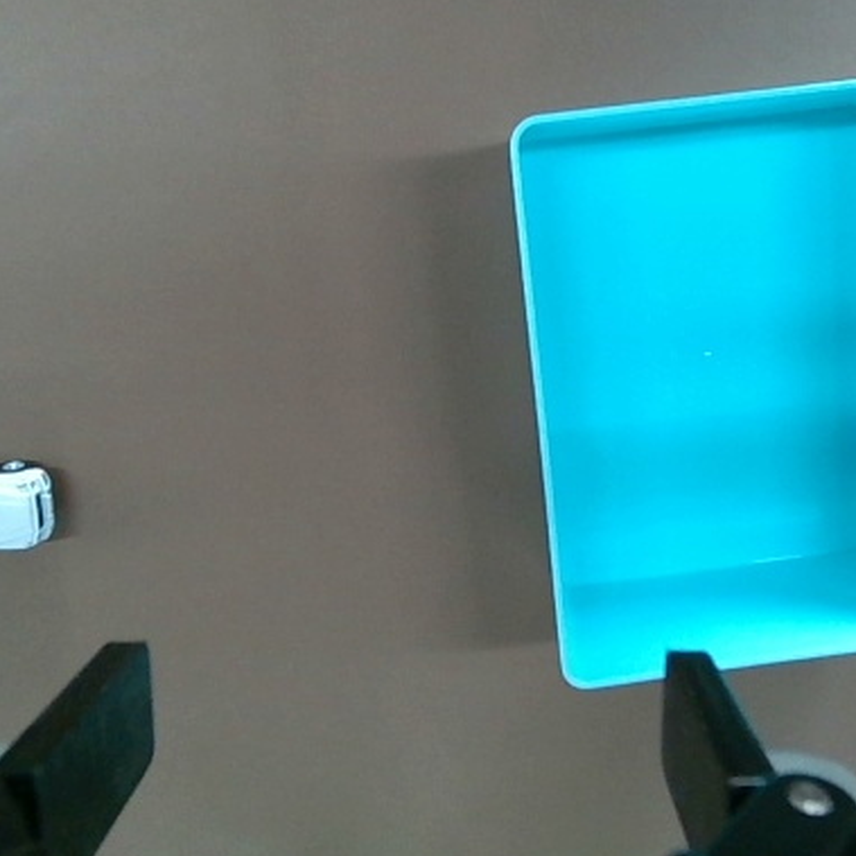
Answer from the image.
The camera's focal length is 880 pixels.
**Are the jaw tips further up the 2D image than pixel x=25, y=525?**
No

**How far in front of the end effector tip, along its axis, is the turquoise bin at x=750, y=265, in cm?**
40.1 centimetres

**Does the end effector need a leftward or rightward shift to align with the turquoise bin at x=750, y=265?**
Right

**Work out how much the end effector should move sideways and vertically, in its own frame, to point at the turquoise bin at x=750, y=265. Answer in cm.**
Right: 19.2 centimetres / up: 6.6 centimetres

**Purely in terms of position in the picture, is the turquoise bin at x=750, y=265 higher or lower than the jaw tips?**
Higher

